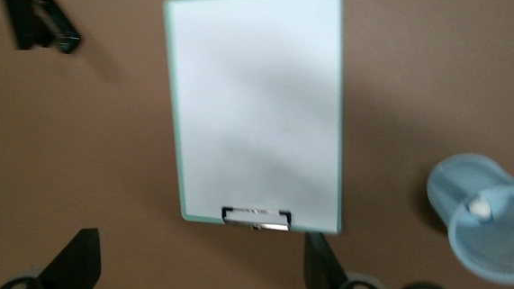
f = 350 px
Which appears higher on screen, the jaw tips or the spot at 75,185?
the spot at 75,185
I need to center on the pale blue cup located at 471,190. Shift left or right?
right
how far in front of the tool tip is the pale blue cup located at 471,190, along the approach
~15 centimeters
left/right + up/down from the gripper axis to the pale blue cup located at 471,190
right by 24 centimeters; down by 3 centimeters
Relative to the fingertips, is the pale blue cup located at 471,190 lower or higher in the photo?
higher
